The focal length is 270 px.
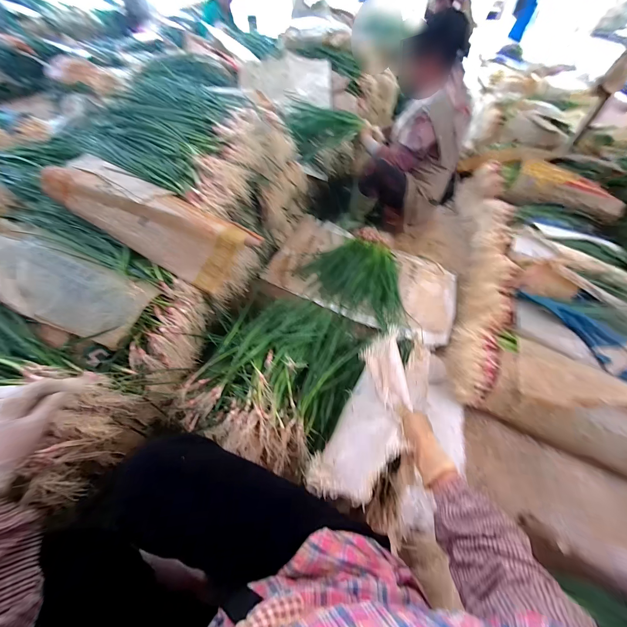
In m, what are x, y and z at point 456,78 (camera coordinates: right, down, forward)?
(0.584, -0.962, 1.084)

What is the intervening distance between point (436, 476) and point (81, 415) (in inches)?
27.82

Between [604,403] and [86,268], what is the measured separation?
59.61 inches

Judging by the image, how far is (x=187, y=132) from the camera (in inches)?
33.91

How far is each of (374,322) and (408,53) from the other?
133.4 centimetres

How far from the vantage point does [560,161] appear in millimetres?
1627

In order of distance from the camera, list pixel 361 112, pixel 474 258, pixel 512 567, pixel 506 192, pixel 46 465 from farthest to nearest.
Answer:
pixel 361 112 > pixel 506 192 > pixel 474 258 > pixel 46 465 > pixel 512 567

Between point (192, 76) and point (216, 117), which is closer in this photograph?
point (216, 117)

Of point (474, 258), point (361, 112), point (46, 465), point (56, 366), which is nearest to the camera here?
point (46, 465)

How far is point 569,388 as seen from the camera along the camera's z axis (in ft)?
2.669

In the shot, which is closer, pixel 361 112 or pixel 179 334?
pixel 179 334

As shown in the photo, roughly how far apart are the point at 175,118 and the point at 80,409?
904 mm

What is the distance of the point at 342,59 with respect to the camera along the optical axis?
5.447 ft

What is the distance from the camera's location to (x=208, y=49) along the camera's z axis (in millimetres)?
1700

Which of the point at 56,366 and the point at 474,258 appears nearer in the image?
the point at 56,366

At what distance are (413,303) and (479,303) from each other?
0.855ft

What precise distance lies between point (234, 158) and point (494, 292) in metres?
1.078

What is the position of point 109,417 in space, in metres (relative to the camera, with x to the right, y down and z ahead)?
(-0.468, 0.238, 0.608)

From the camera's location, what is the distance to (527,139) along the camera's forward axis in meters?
2.074

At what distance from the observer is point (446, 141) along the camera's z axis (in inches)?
45.88

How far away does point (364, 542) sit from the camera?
38.7 cm

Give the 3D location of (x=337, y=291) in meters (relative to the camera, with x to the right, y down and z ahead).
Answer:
(0.110, -0.102, 1.224)

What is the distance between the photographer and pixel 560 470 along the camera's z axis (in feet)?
2.762
